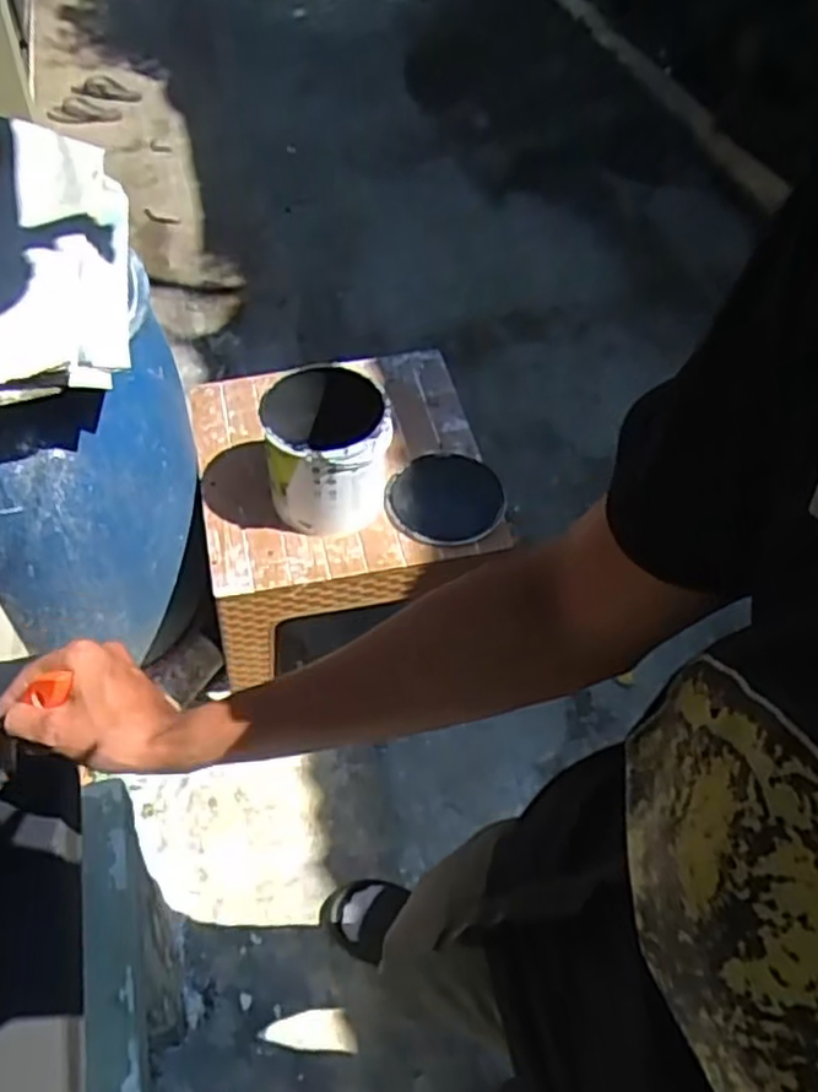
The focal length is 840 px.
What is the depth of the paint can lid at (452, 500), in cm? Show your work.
Edge pixels: (384, 500), (505, 500)
Real size ≈ 19.0 cm
Size in the image = 505 - 384 = 121 px
Distance = focal length × real size / size in the image = 840 × 19.0 / 121 = 131.9 cm
